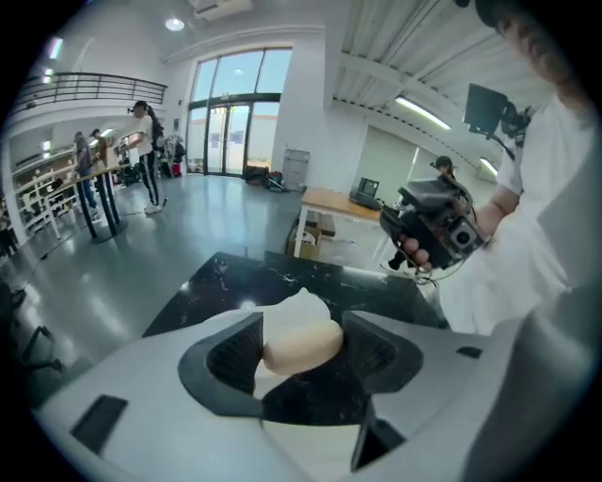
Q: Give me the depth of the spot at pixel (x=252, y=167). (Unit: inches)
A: About 144.6 in
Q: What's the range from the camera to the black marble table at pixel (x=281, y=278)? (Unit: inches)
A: About 10.9 in
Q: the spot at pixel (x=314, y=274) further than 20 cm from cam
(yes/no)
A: Yes
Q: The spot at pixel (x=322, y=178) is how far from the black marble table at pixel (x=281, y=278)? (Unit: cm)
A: About 375.0 cm
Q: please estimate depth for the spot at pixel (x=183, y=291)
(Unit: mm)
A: About 198 mm
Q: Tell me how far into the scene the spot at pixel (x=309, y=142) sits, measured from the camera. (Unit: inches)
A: About 123.6 in
